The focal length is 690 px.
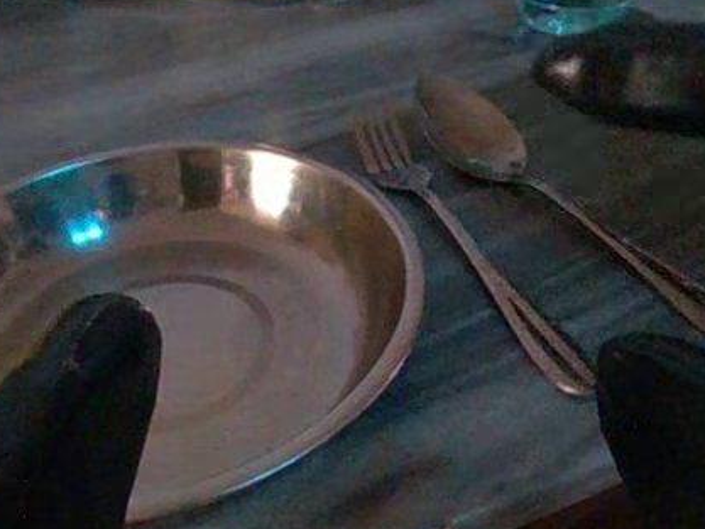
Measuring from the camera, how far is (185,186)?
0.24 metres

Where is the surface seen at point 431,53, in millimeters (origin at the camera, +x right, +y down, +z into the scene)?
(45, -119, 394)

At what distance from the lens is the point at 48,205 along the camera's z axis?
230mm

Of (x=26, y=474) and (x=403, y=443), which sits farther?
(x=403, y=443)

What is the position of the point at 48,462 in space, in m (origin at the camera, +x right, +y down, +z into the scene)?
(-0.029, 0.019, 0.064)

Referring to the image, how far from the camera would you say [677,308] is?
0.22 meters

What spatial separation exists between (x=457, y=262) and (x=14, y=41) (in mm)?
339

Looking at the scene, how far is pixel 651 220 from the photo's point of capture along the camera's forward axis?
0.26 metres

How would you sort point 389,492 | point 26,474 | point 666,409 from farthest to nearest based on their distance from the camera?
point 389,492 → point 666,409 → point 26,474

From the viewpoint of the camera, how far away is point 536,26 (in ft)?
1.38

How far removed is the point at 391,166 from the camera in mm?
293

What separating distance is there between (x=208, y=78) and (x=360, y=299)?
211 millimetres

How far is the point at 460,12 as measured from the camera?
0.44 meters

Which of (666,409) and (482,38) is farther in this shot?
(482,38)

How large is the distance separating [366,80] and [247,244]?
0.533ft

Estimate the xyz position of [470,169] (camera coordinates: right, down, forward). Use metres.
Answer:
(0.049, -0.039, 0.288)

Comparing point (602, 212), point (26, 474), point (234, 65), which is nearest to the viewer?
point (26, 474)

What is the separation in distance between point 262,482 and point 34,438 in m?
0.11

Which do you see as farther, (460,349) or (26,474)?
(460,349)

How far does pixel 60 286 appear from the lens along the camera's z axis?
0.22 meters

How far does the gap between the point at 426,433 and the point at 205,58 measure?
0.956ft

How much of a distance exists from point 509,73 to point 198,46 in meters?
0.18

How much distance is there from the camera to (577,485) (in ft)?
0.56
